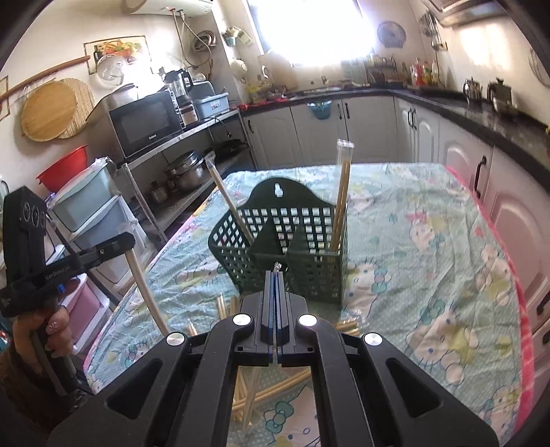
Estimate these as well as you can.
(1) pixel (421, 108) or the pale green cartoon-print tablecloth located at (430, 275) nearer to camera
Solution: It's the pale green cartoon-print tablecloth located at (430, 275).
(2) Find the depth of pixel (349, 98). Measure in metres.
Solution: It's roughly 1.286 m from the lens.
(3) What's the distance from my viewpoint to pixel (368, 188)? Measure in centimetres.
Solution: 47.0 cm or so.
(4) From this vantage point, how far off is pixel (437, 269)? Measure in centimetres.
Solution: Looks like 25.0 cm.
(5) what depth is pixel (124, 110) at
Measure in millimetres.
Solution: It's roughly 692 mm from the lens.
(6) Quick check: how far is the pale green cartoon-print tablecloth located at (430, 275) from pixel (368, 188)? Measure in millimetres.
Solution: Around 276 mm, point to point.
